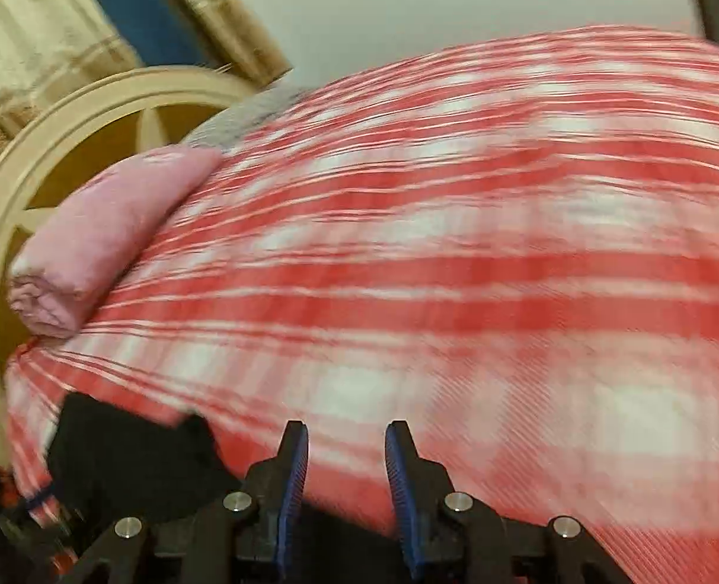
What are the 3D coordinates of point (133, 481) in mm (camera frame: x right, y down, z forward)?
(-170, 137, 207)

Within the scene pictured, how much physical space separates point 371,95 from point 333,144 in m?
0.308

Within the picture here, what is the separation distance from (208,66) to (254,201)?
1.415 meters

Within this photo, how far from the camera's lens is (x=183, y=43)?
4.254 ft

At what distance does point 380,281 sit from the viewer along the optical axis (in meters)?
0.288

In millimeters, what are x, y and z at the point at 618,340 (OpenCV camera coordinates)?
(142, 21, 162)

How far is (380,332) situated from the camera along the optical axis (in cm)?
24.9

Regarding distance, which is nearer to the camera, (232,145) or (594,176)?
(594,176)

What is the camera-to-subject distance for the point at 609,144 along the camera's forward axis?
286mm

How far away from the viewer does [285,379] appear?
0.248 meters

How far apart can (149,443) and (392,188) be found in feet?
1.133

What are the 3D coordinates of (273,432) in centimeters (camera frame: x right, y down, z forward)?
(-5.5, 9.0, 21.8)

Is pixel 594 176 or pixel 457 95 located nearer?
pixel 594 176

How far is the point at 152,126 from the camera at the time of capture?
1.103m

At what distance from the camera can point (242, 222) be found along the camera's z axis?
51.1 cm

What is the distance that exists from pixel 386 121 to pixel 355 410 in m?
0.526

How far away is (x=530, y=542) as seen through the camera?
0.063 m

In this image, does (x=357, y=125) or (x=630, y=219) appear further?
(x=357, y=125)

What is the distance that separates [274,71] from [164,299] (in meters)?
1.578

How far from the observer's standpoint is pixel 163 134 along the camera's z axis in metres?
1.147

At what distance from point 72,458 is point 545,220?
485 mm

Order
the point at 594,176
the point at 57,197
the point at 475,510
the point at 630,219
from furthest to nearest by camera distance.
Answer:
the point at 57,197 → the point at 594,176 → the point at 630,219 → the point at 475,510

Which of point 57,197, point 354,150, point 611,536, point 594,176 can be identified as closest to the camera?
point 611,536
